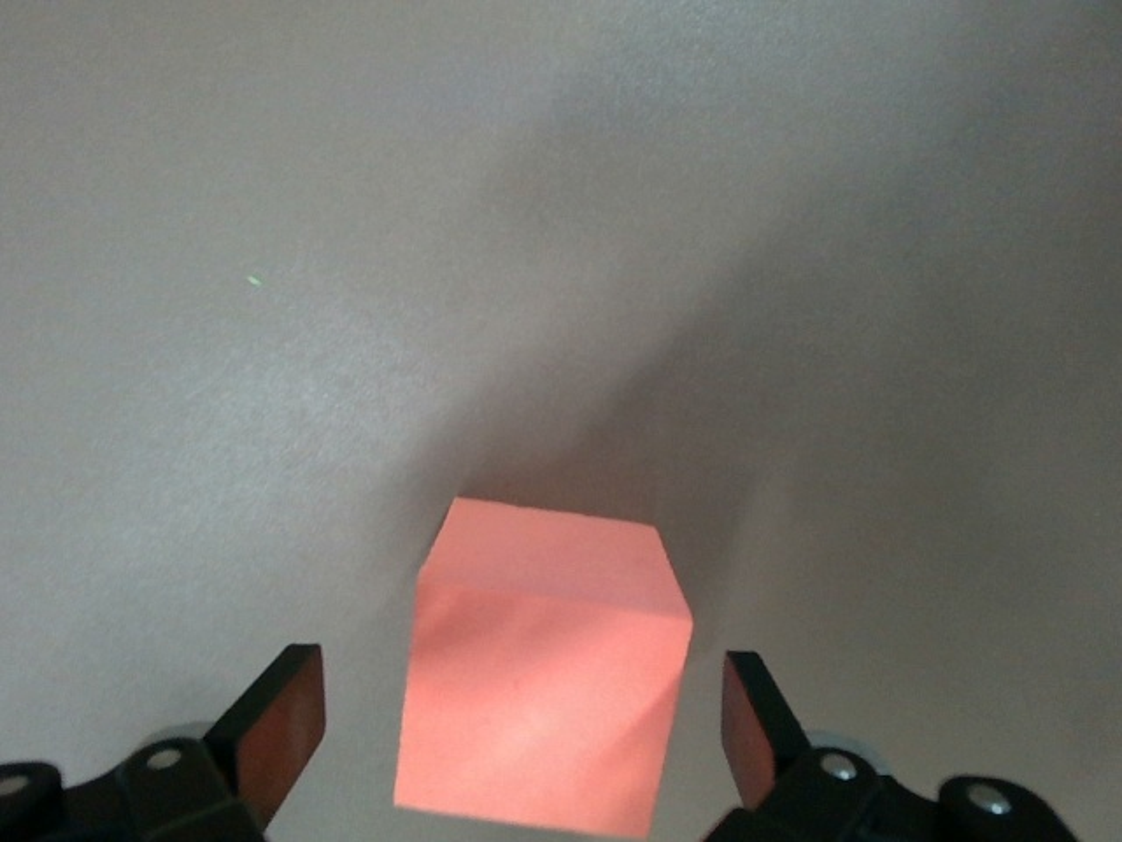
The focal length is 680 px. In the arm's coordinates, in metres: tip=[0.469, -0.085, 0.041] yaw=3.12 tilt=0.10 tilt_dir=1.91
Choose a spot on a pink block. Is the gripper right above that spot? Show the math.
Pink block: at (554, 623)
Where the gripper would land: (523, 685)
Error right in the image: about 0.008 m
Error up in the image: about 0.020 m
Image right, in the arm's axes = (cos(yaw), sin(yaw)) = (cos(3.12), sin(3.12)) = (-1.000, 0.022)
Image up, in the arm's axes = (-sin(yaw), cos(yaw)) = (-0.022, -1.000)
Move = error right * image right + error up * image up = 0.008 * (-1.000, 0.022) + 0.020 * (-0.022, -1.000) = (-0.008, -0.020) m
New position = tip + move = (0.469, -0.085) + (-0.008, -0.020) = (0.461, -0.105) m
Length of the move = sqrt((-0.008)^2 + (-0.020)^2) = 0.022 m
Lined up (within 0.02 m)? 0.022 >= 0.02, so no
